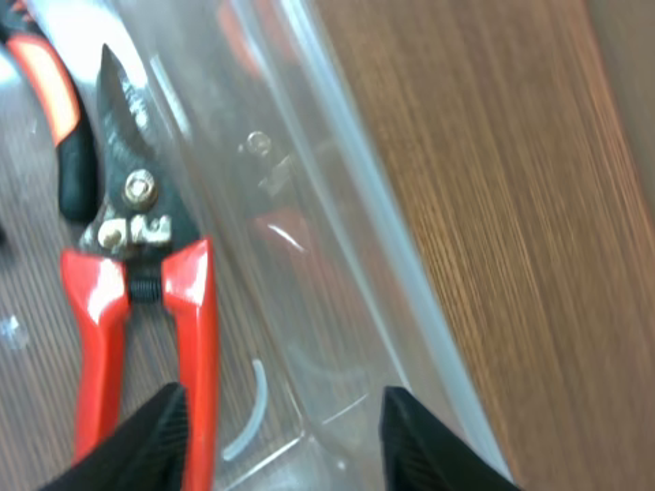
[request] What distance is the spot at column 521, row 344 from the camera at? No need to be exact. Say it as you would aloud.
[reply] Nine inches.
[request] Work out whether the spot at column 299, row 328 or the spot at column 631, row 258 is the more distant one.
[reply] The spot at column 631, row 258.
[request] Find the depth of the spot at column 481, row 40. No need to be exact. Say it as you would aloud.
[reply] Nine inches.
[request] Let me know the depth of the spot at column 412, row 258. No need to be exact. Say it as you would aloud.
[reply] Eight inches.
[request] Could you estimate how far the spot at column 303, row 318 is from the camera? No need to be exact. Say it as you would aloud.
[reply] Seven inches.
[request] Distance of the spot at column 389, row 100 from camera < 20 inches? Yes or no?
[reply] Yes.
